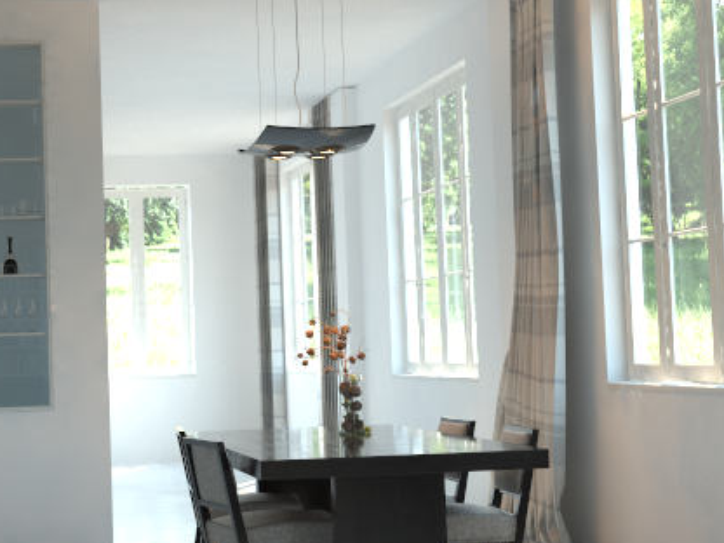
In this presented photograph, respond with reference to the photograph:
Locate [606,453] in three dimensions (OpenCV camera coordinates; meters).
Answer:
(1.20, 0.90, 7.83)

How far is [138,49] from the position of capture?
10551mm

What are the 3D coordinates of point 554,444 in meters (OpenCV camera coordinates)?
(0.95, 0.86, 7.87)

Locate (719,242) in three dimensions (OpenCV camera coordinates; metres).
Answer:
(1.52, -0.12, 6.85)

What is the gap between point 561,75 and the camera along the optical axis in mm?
8270

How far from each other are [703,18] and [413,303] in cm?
481

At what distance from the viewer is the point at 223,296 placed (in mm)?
16354

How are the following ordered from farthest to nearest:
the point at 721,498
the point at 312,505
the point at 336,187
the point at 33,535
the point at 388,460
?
the point at 336,187 → the point at 33,535 → the point at 312,505 → the point at 721,498 → the point at 388,460

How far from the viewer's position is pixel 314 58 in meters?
11.2

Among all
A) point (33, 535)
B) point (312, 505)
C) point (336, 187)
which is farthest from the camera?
point (336, 187)

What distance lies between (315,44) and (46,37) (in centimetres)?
235

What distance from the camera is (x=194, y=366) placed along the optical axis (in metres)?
16.3

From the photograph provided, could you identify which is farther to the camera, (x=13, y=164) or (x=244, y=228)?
(x=244, y=228)

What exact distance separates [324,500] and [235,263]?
9008 mm

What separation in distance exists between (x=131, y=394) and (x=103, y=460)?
285 inches

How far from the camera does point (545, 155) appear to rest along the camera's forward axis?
8.00m

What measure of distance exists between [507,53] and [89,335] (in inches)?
113

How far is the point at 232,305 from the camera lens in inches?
644

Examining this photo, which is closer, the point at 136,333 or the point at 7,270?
the point at 7,270

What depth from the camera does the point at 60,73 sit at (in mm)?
8940

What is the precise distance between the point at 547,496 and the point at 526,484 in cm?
175

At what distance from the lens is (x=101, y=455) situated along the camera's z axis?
8.88 meters
